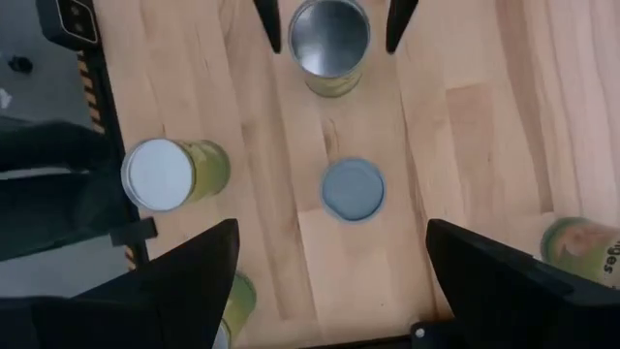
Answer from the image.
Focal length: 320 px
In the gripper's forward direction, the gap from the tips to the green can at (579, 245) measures sixteen centimetres.
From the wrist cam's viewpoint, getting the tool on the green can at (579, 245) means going down.
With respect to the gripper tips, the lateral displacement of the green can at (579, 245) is twenty-five centimetres to the right.
